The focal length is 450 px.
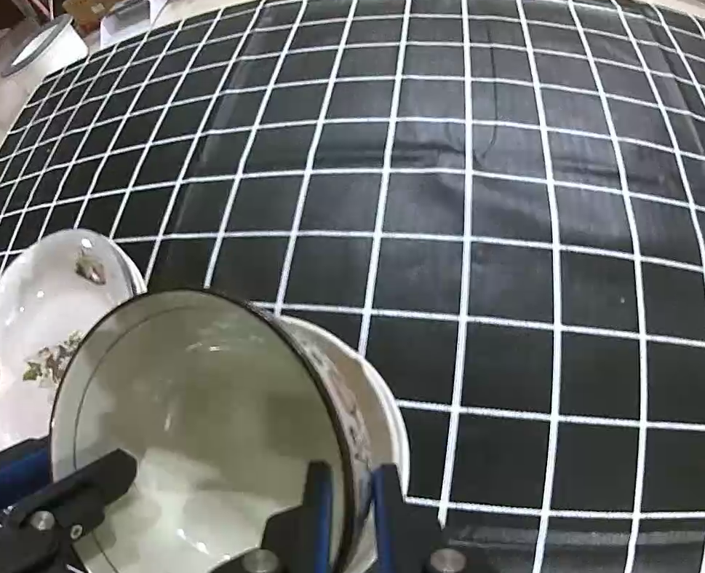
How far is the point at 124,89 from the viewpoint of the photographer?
39.7cm

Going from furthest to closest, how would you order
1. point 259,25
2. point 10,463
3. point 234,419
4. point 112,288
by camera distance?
point 259,25 → point 112,288 → point 234,419 → point 10,463

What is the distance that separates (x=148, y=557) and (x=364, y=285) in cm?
17.4

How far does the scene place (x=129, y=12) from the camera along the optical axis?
1.33 m

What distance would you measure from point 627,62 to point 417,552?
39.0 centimetres

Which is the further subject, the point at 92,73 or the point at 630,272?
the point at 92,73

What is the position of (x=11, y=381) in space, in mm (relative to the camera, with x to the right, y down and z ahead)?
(-246, 56, 246)

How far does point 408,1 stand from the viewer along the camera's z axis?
358mm

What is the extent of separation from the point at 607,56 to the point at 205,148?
335 millimetres

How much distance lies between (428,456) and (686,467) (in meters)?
0.14

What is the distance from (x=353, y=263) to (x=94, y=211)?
23.2 cm

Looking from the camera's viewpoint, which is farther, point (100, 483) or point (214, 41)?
point (214, 41)

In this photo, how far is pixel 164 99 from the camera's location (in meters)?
0.36

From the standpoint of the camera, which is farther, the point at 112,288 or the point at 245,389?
the point at 112,288

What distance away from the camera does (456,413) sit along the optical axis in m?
0.21

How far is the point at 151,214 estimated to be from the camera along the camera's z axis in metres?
0.30

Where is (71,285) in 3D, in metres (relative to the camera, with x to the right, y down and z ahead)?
(-0.192, -0.008, 0.263)

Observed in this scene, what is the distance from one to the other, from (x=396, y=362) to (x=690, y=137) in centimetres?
27.9

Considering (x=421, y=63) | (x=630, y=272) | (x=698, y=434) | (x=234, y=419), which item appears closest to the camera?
(x=234, y=419)

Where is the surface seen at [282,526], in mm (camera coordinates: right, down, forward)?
(-15, 50, 84)

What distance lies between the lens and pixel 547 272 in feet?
0.75

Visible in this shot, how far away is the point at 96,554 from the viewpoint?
0.10m

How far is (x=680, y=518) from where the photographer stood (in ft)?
0.53
